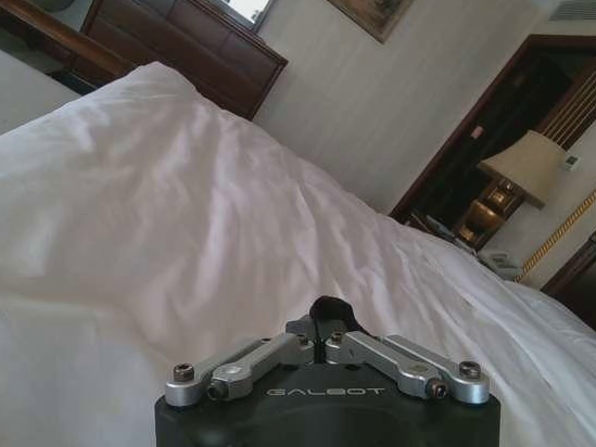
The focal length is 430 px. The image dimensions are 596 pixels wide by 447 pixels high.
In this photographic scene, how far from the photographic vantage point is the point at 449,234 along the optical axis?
243.9 cm

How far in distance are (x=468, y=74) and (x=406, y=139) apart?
0.690 meters

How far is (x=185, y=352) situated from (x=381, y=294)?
17.94 inches

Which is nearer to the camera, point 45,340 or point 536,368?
point 45,340

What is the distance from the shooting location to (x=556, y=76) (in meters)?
3.123

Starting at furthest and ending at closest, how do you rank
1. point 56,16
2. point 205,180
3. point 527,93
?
point 527,93
point 56,16
point 205,180

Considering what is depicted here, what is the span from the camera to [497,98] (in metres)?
3.411

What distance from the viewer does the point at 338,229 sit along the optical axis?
96.5cm

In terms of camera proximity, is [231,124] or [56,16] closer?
[231,124]

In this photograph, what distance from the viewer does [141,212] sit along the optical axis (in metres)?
0.482

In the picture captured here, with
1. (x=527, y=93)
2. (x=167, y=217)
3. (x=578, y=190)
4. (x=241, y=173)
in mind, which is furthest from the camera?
(x=527, y=93)

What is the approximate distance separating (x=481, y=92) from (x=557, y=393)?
316.5 cm

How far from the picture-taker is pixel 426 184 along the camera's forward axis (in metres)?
3.663

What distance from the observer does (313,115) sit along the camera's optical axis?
3397 mm

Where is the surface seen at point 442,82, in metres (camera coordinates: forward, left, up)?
(3.450, -1.154, 1.125)

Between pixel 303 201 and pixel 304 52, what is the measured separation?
8.368 ft

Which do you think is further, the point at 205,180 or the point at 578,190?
the point at 578,190

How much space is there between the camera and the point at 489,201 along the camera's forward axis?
2517 mm

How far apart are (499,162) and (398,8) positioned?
1.502 metres

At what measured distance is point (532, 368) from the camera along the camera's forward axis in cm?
93.1

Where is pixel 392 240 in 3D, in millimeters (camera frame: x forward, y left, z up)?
(1305, -286, -51)

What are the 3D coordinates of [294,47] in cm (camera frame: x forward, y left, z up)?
(316.6, 2.4, 130.0)

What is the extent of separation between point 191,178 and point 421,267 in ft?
2.604
